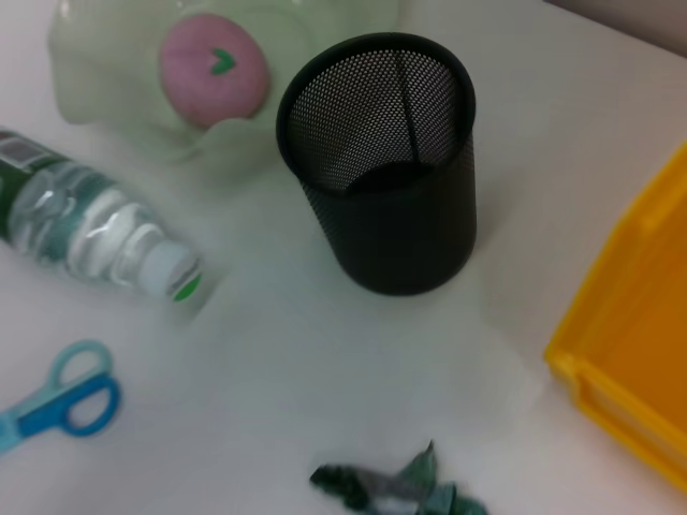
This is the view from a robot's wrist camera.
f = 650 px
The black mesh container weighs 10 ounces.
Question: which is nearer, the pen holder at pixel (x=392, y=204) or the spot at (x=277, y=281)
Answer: The pen holder at pixel (x=392, y=204).

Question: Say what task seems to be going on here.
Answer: The robot or gripper seems to be picking up or sorting items spread out on a white table.

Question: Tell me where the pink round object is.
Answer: The pink round object is in the pale green wavy-edged bowl.

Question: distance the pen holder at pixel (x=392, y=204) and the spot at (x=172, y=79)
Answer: 188 millimetres.

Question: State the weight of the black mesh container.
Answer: The black mesh container weighs 10 ounces.

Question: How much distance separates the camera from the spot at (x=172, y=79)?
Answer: 379 millimetres.

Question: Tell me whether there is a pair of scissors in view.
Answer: Yes, a pair of blue scissors is partly in view.

